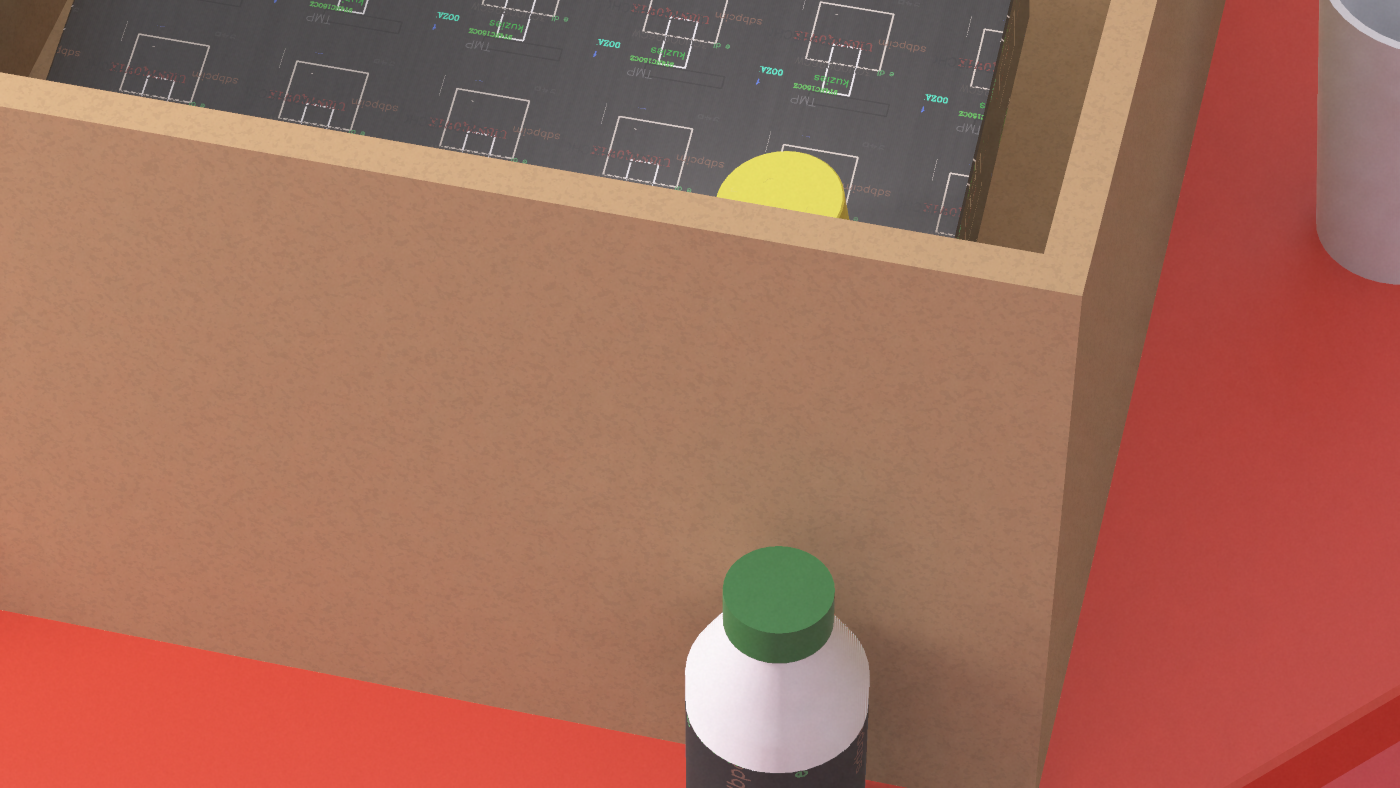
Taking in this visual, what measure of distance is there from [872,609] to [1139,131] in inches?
5.96

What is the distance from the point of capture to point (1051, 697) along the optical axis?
1196 millimetres

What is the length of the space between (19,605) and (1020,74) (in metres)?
0.389

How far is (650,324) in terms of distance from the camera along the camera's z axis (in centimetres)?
108.9

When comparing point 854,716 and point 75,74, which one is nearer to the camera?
point 854,716

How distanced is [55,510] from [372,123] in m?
0.165

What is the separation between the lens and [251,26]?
51.46 inches

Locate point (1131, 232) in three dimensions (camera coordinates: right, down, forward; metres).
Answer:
(0.122, -0.046, 1.177)

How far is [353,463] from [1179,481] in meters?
0.277

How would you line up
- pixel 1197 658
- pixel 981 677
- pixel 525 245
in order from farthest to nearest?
pixel 1197 658
pixel 981 677
pixel 525 245

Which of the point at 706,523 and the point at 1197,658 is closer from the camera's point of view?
the point at 706,523

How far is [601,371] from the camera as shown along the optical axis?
3.634ft

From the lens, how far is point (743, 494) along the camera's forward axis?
1.131m

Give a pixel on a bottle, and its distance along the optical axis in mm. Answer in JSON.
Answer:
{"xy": [777, 682], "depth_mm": 1112}

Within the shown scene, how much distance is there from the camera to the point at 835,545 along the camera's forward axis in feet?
3.733

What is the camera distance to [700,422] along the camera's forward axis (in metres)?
1.113

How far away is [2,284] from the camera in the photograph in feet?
3.747

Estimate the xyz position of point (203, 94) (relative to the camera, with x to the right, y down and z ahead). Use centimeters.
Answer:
(-15.5, -9.4, 129.7)
